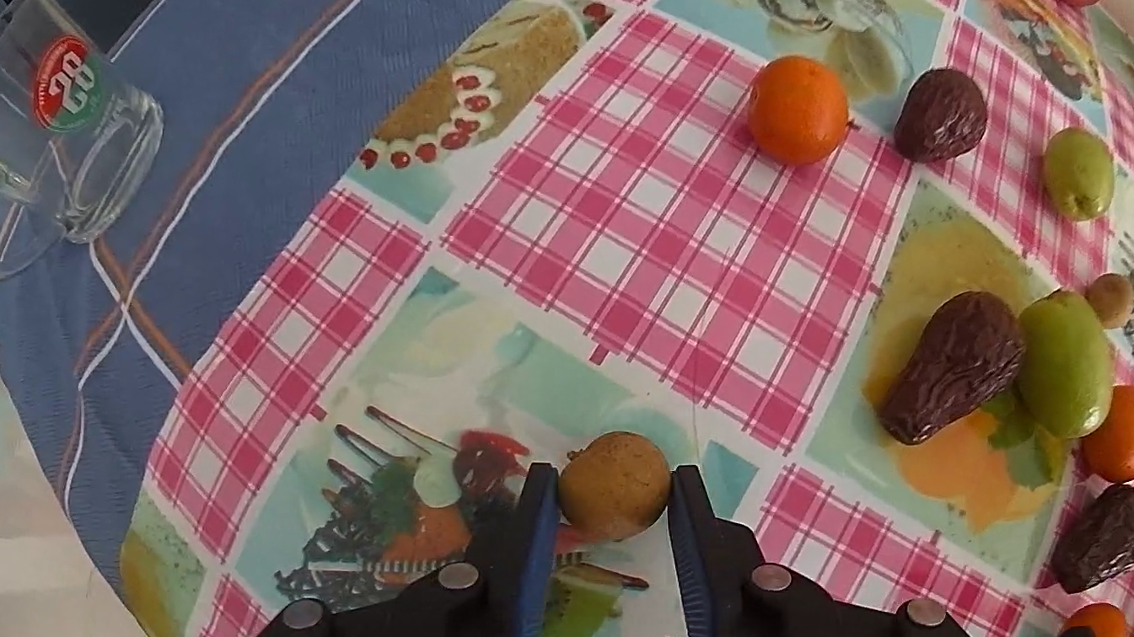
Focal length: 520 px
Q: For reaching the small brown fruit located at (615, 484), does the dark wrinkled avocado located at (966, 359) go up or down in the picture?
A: down
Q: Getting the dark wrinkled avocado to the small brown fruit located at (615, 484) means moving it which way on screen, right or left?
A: left
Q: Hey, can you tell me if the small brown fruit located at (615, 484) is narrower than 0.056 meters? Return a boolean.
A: true
